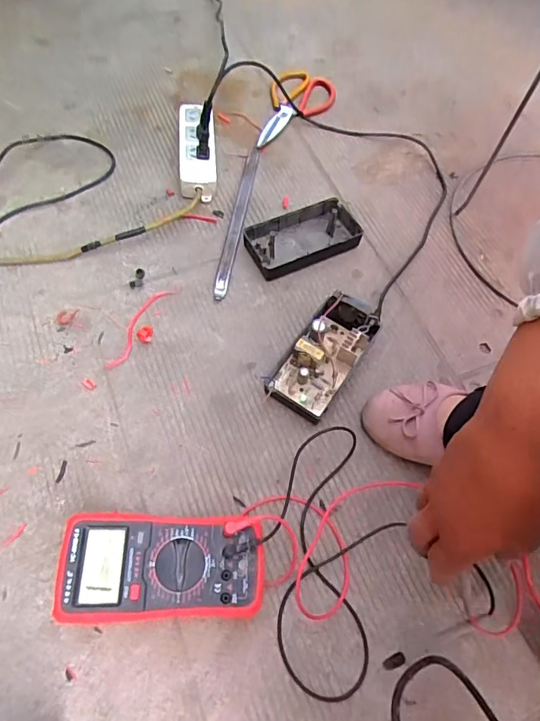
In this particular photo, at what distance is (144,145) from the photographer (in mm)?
754

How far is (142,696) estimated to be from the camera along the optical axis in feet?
1.424

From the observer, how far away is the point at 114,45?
0.884 meters

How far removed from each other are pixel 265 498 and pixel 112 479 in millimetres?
167

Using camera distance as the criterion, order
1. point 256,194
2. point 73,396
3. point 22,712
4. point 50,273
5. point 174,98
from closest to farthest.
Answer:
point 22,712
point 73,396
point 50,273
point 256,194
point 174,98

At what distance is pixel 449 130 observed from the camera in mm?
795

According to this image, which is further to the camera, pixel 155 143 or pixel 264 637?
pixel 155 143

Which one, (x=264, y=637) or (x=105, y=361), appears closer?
(x=264, y=637)

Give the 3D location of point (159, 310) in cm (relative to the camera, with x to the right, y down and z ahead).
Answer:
(-14.2, -6.5, 61.8)

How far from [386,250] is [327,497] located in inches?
14.04

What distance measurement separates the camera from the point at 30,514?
500mm

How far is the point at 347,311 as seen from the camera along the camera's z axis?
0.580 meters

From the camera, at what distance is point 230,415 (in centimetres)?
55.8

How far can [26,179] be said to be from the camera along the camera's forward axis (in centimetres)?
71.7

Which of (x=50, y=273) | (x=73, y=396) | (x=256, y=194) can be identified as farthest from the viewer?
(x=256, y=194)

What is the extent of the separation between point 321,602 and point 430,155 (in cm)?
66.7

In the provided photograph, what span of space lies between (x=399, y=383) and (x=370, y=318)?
0.087 metres

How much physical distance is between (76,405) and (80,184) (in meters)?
0.347

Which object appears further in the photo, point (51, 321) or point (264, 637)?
point (51, 321)

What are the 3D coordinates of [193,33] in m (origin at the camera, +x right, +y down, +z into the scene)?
(-0.138, -0.585, 0.862)

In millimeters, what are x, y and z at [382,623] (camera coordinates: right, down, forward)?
(110, 257, 470)

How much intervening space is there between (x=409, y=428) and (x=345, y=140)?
49.0 cm

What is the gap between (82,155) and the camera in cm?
73.6
